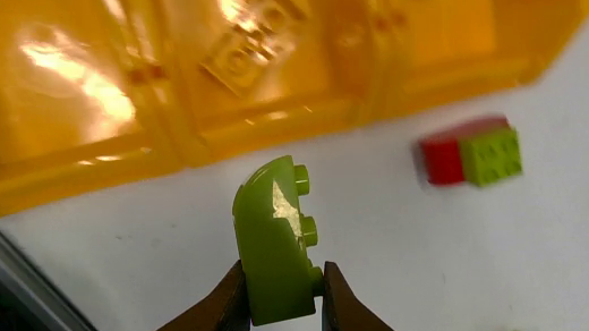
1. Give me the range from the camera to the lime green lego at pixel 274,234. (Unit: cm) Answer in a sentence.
In camera coordinates, the lime green lego at pixel 274,234 has a depth of 12.8 cm.
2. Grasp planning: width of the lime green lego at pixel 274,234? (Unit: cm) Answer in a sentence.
A grasp on the lime green lego at pixel 274,234 requires a jaw opening of about 2.3 cm.
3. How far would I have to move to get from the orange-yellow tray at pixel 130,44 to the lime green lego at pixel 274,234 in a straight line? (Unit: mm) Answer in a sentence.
The actual distance between the orange-yellow tray at pixel 130,44 and the lime green lego at pixel 274,234 is close to 131 mm.
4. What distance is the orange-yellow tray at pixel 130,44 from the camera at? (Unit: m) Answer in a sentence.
In this image, the depth of the orange-yellow tray at pixel 130,44 is roughly 0.200 m.
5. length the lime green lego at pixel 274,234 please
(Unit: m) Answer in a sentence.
End to end, the lime green lego at pixel 274,234 spans about 0.047 m.
